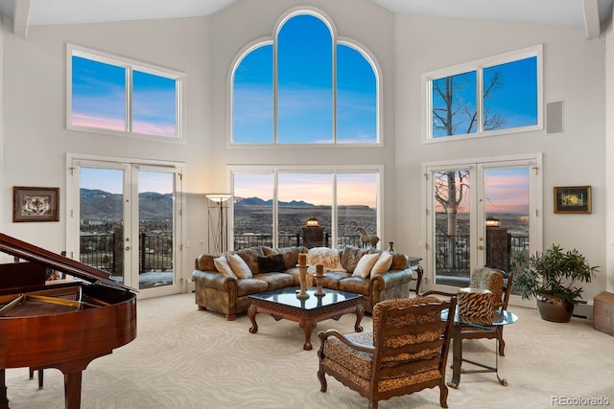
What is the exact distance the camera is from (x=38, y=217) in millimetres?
6441

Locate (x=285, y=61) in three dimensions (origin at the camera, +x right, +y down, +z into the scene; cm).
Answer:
(-48, -315, 902)

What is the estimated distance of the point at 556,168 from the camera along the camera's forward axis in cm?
673

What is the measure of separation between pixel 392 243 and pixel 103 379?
5.55 meters

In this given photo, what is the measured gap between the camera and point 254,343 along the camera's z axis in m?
5.14

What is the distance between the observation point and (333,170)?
351 inches

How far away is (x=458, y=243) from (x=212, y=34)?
675 centimetres

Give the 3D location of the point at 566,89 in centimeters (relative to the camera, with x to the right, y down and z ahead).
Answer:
(420, -186, 664)

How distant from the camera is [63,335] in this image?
258 cm

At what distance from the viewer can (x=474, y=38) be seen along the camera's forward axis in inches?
306

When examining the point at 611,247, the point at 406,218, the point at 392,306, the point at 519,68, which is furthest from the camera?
the point at 406,218

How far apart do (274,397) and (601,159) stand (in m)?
5.99

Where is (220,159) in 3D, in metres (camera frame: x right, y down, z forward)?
(-1.89, -0.98, 8.91)

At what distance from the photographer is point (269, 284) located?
21.8 ft

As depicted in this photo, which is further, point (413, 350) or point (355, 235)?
point (355, 235)

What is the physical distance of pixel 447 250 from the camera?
8141mm

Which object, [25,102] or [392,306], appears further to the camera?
[25,102]

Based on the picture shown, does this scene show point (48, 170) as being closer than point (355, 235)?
Yes

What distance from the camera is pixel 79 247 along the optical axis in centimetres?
692

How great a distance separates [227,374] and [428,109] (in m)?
6.58

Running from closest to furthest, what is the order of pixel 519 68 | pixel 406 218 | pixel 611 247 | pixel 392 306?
pixel 392 306
pixel 611 247
pixel 519 68
pixel 406 218

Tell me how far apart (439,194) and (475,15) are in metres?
3.39

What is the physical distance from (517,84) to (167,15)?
6.73m
